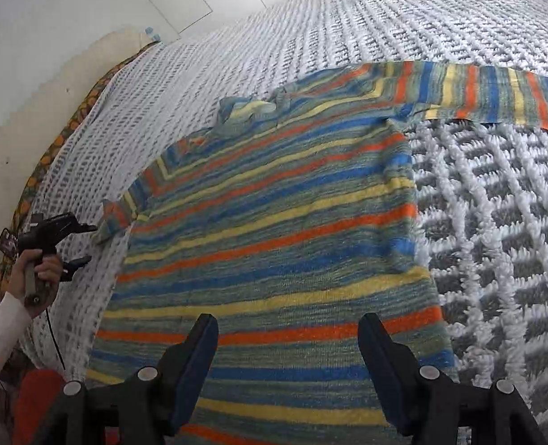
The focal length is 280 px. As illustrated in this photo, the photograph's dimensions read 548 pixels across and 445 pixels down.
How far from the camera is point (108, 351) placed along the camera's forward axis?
0.988ft

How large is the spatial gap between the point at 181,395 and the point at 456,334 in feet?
0.524

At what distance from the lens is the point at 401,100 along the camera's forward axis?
0.934ft

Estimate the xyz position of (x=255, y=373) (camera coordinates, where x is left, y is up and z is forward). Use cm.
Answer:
(1.5, -11.2, 18.6)

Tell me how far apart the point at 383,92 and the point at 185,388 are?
361 millimetres

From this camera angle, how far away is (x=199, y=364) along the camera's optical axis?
8.6 centimetres

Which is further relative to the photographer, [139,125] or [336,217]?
[139,125]

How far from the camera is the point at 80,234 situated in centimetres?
63.9

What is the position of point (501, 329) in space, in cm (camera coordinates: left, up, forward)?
(-14.2, -6.3, 12.0)

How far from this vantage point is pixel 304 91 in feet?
1.382

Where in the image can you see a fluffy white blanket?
[528, 218]

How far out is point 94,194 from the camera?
28.98 inches

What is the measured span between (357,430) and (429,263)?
123 mm

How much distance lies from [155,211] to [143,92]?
95.2cm

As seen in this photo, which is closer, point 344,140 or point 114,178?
point 344,140

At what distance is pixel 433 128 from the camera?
0.250m

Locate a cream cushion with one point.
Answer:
(14, 118)

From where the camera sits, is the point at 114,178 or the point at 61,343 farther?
the point at 114,178

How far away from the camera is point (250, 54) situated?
2.606 feet
